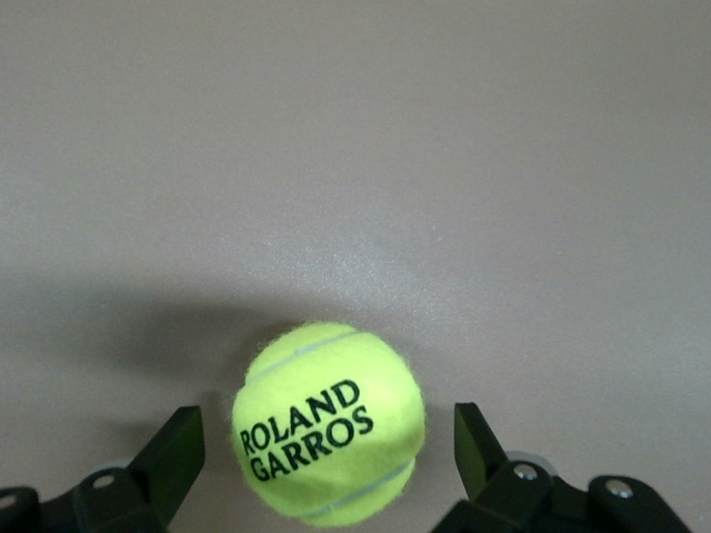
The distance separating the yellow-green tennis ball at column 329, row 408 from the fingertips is 4 cm.
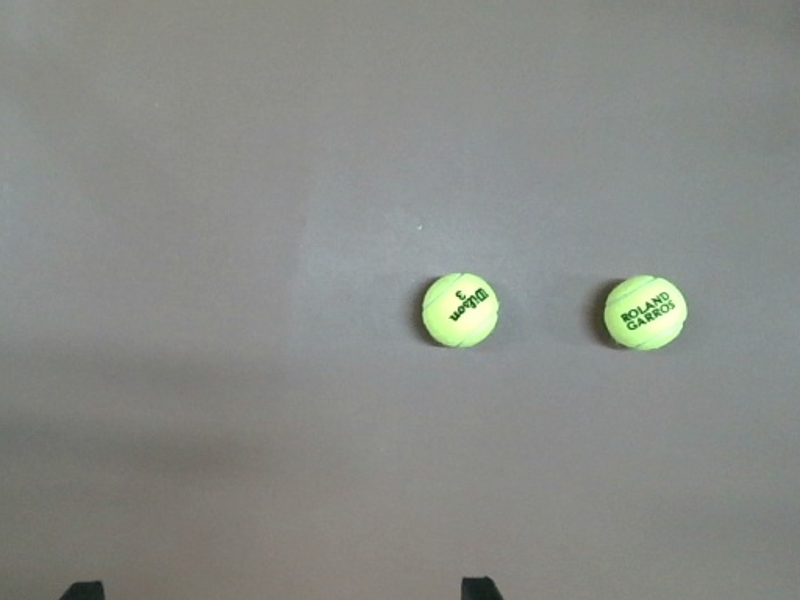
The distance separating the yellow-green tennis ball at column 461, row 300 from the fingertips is 43 cm.
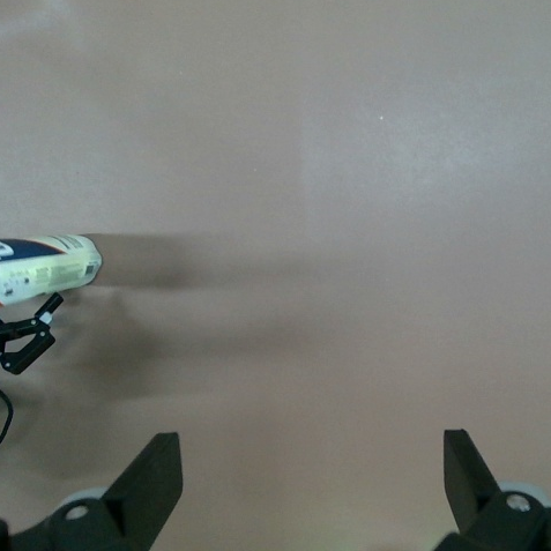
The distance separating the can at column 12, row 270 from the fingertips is 42 cm.
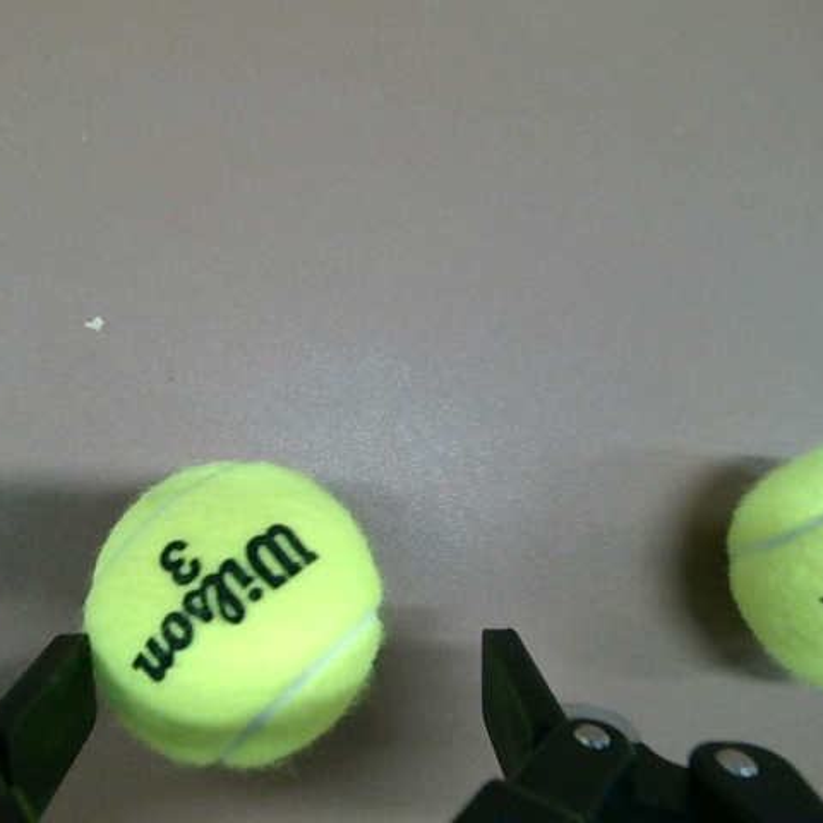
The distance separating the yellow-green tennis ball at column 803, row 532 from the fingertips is 13 cm.
